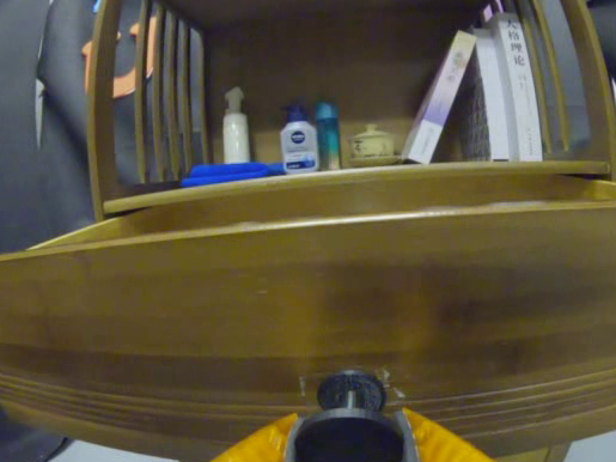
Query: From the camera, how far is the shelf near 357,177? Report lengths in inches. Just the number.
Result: 13.4
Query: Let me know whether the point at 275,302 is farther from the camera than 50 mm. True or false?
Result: true
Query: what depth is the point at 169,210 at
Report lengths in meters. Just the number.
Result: 0.381
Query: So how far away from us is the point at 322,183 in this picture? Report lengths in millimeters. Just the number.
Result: 346
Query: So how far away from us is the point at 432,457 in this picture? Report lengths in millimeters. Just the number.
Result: 91
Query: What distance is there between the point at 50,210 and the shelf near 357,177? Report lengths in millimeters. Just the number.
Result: 1181
